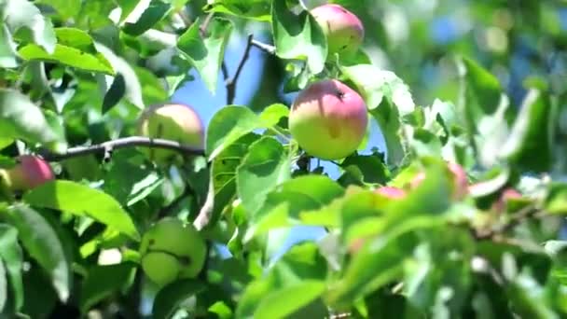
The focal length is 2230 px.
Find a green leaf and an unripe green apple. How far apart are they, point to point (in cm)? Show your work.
Green leaf: pixel (83, 204), depth ≈ 142.5 cm
Unripe green apple: pixel (328, 119), depth ≈ 150.5 cm
Gap in the image plane ≈ 16.8 cm
Depth gap = 150.5 − 142.5 = 8.0 cm
Distance = √(gap in the image plane² + depth gap²) = √(16.8² + 8.0²) = 18.6 cm
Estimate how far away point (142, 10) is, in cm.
161.0
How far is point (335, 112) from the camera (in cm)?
150.5
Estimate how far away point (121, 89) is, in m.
1.62
